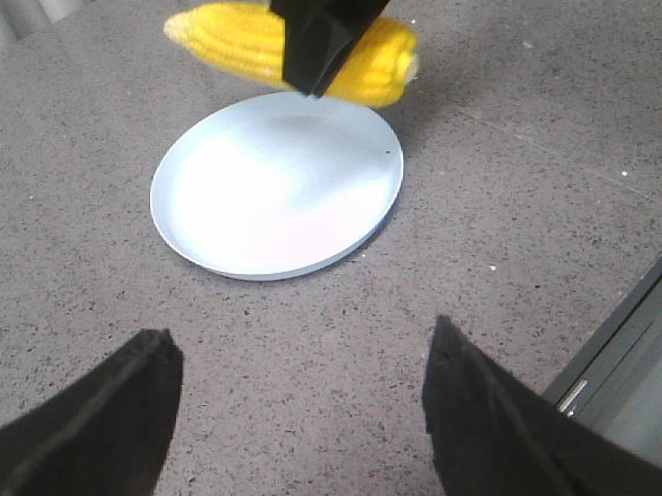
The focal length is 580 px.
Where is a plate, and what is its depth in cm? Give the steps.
Location: (284, 178)
Edges: (151, 186), (400, 186)
Apparent span = 400 − 151 = 249 px
Real span ≈ 17.9 cm
Distance = focal length × real span / apparent span = 580 × 17.9 / 249 = 41.7 cm
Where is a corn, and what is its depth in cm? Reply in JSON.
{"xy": [237, 37], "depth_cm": 36.8}
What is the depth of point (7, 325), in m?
0.389
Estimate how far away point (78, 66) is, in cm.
58.6
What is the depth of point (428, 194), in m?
0.403
